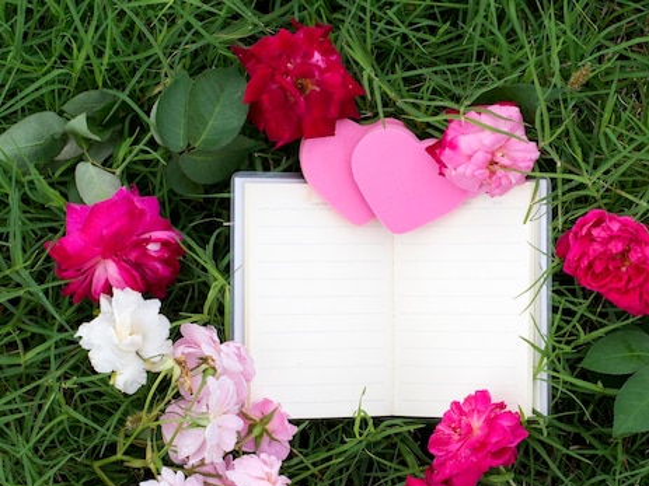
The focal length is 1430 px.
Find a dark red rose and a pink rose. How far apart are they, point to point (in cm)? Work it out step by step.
Dark red rose: pixel (297, 84), depth ≈ 86.8 cm
Pink rose: pixel (117, 247), depth ≈ 85.0 cm
Offset in the image plane ≈ 14.5 cm
Depth offset = 86.8 - 85.0 = 1.8 cm
Distance = sqrt(offset in the image plane^2 + depth offset^2) = sqrt(14.5^2 + 1.8^2) = 14.6 cm
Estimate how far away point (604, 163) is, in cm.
89.8
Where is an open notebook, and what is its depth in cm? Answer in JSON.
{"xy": [388, 303], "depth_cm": 90.5}
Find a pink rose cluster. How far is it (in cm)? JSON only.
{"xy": [216, 447], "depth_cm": 83.4}
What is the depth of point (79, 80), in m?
0.911
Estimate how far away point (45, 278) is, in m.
0.910
